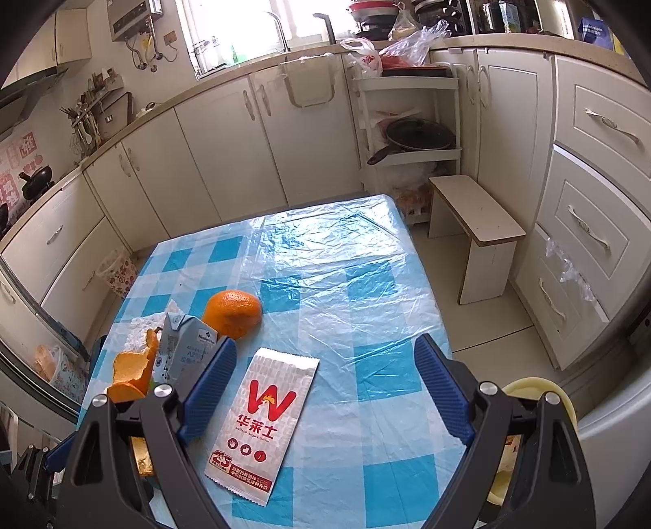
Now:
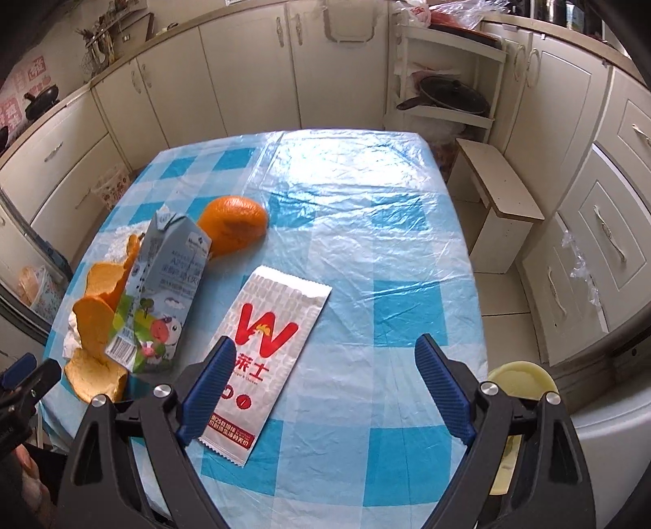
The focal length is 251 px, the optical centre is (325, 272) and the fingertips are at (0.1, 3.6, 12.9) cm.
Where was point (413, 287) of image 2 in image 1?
[388, 347]
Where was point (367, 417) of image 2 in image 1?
[359, 458]
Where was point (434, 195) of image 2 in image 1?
[402, 256]
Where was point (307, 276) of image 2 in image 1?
[299, 352]
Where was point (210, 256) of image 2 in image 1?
[218, 345]
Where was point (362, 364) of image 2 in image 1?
[350, 417]
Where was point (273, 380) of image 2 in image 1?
[281, 437]
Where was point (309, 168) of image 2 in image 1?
[291, 251]
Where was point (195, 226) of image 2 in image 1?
[202, 324]
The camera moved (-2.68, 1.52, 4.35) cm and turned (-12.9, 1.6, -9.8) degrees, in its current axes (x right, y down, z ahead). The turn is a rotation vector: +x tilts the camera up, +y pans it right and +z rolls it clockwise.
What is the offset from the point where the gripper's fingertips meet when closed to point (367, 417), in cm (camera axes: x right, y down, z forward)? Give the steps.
Match in image 1: (359, 458)
Lens distortion: too large to triangulate
Depth ≈ 13.9 cm
Right of the camera ≈ 2.6 cm
Down from the camera ≈ 9.3 cm
From the fingertips = (right, down, depth) - fingertips = (2.6, 9.3, 13.9) - (0.1, 3.6, 12.9) = (2.5, 5.7, 1.0) cm
Would closing now pinch that exact spot? no
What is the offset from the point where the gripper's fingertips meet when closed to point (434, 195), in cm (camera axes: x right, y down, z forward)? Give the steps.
Match in image 1: (402, 256)
Lens distortion: too large to triangulate
Depth ≈ 25.3 cm
Right of the camera ≈ 12.2 cm
Down from the camera ≈ -8.6 cm
From the fingertips = (right, down, depth) - fingertips = (12.2, -8.6, 25.3) - (0.1, 3.6, 12.9) = (12.1, -12.2, 12.4) cm
Would closing now pinch that exact spot? no
